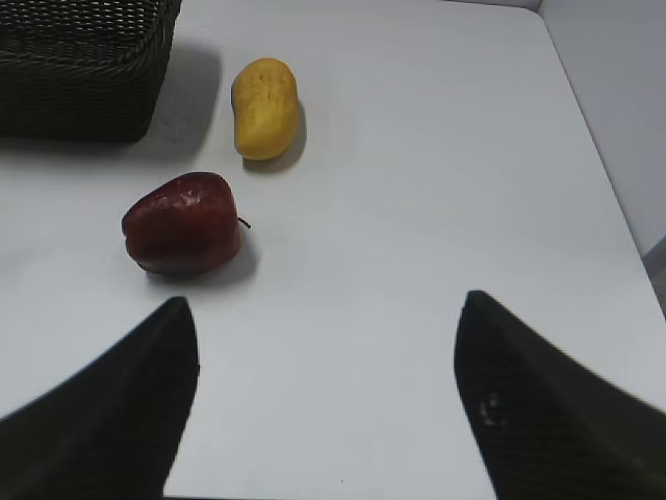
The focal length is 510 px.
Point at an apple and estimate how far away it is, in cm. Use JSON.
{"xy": [184, 223], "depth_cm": 34.8}
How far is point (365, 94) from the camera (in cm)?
54.7
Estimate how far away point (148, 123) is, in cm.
47.5
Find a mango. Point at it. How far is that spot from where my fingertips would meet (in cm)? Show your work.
Where the fingertips would meet: at (330, 338), depth ~ 12.1 cm
Mango: at (264, 107), depth ~ 44.5 cm
Ahead = object depth - fingertip depth = 44.5 - 12.1 = 32.4 cm
Right of the fingertips ~ -6.0 cm
Down from the fingertips ~ -13.3 cm
Straight-line distance = sqrt(ahead**2 + right**2 + down**2) = sqrt(32.4**2 + (-6.0)**2 + (-13.3)**2) = 35.5 cm
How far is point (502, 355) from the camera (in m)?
0.09
